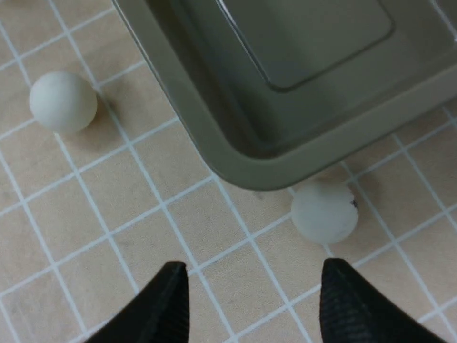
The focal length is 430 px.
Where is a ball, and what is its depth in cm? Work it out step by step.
Pixel: (62, 94)
Edge pixels: (56, 131), (70, 73)
Apparent span = √((70 − 56)² + (131 − 73)²) = 60 px
True span ≈ 3.7 cm
Depth = focal length × true span / apparent span = 430 × 3.7 / 60 = 26.5 cm
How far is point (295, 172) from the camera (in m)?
0.196
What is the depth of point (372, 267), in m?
0.276
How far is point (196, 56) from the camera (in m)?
0.296
